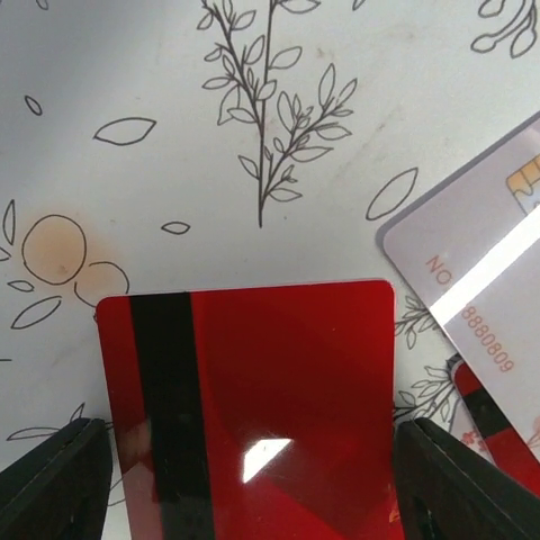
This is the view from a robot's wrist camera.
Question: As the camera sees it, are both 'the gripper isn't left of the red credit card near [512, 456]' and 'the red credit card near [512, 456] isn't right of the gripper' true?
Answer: no

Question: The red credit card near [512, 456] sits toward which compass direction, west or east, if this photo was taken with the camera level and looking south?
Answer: west

